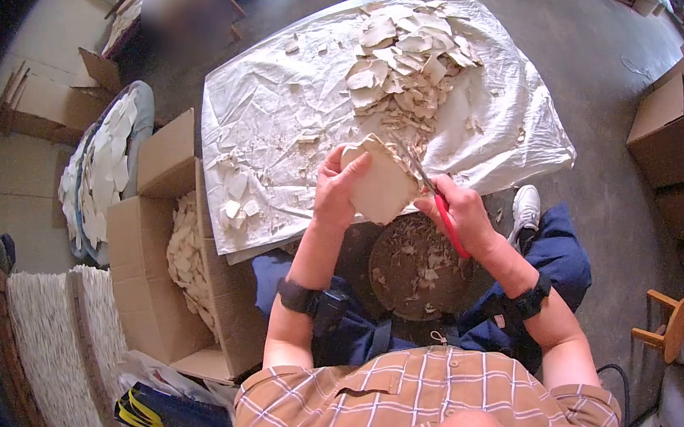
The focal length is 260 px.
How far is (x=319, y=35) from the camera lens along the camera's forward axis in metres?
0.57

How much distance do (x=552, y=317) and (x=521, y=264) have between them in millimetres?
88

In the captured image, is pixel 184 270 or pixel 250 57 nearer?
pixel 250 57

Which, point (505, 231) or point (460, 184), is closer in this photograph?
point (460, 184)

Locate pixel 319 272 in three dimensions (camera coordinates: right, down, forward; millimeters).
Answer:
(-29, 77, 333)

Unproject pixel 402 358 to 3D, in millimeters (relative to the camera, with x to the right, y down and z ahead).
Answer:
(71, 173, 269)

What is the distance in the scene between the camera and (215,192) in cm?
59.1

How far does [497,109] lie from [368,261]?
538 mm

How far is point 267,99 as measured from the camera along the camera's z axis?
0.58 m

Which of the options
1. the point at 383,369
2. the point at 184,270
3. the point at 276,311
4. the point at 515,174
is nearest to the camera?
the point at 383,369

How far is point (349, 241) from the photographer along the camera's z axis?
0.78 metres

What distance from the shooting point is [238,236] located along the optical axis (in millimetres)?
564

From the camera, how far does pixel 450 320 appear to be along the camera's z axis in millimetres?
529

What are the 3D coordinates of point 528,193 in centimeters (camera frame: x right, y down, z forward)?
(54.2, -7.1, 61.6)

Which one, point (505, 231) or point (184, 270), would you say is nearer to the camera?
point (505, 231)

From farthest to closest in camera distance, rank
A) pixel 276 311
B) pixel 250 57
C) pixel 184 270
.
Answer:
pixel 184 270
pixel 250 57
pixel 276 311

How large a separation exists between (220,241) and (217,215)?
64 millimetres

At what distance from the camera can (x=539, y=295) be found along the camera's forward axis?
0.817 ft

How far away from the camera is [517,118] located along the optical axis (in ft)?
1.35

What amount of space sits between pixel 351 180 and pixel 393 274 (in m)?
0.49

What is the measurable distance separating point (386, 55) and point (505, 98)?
0.865 feet

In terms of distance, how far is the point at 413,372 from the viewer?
0.24 meters

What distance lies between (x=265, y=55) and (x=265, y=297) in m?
0.62
